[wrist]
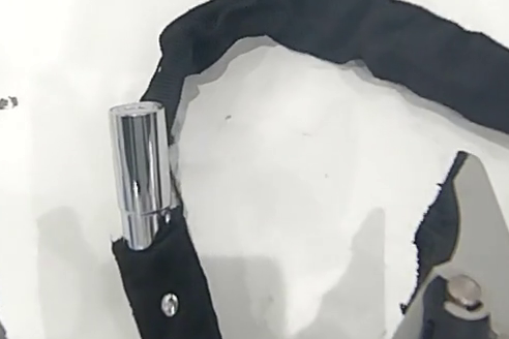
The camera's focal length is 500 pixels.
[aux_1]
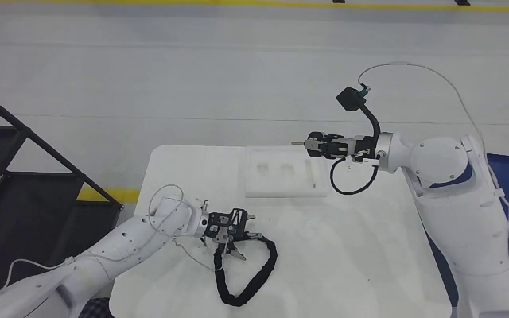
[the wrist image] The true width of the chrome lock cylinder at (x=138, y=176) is 2.0 cm.
